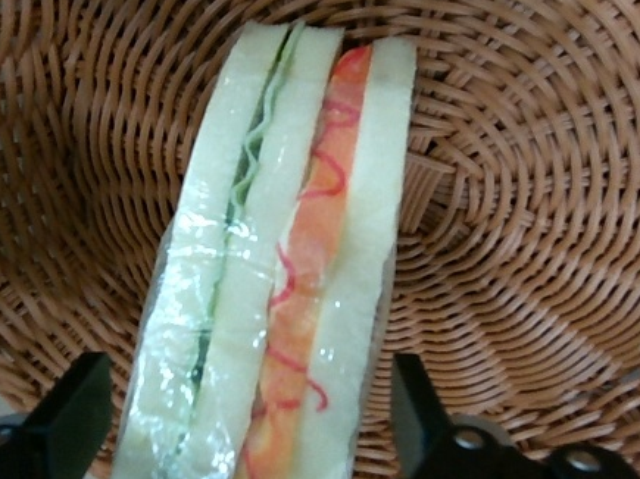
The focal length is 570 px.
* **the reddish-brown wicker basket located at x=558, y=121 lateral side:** right
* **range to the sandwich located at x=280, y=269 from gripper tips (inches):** 2.0
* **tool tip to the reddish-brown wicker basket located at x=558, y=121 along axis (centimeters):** 0.9
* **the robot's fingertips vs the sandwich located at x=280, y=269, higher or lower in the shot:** lower
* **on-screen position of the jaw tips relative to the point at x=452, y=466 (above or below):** above
